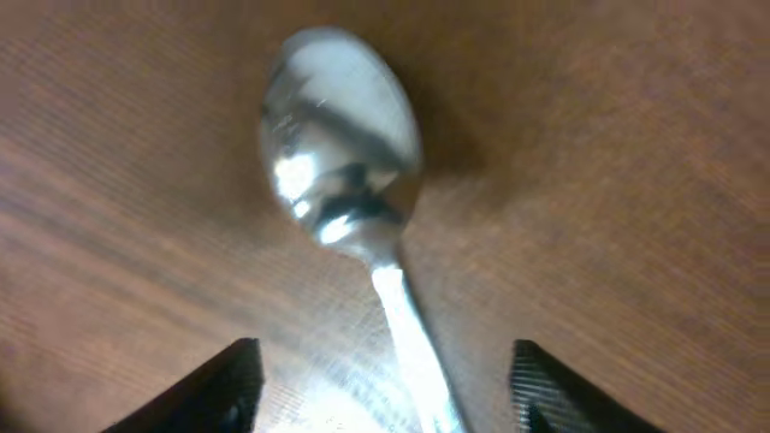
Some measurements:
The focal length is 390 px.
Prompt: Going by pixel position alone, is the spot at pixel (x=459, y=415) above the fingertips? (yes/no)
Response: no

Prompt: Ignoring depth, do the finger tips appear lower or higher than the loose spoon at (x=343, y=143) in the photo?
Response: lower

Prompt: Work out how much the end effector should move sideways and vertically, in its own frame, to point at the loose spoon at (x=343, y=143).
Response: 1.1 centimeters left, 4.4 centimeters up

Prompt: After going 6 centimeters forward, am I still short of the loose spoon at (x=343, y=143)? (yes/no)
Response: no

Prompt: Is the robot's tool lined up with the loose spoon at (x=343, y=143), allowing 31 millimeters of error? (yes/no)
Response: no

